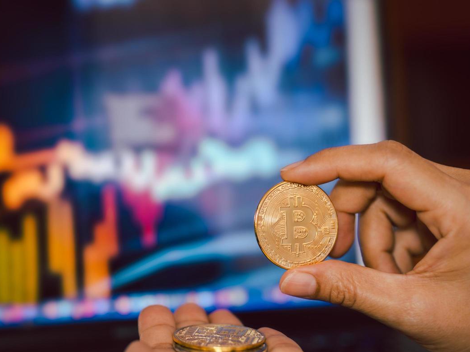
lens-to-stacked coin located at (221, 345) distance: 24.0 cm
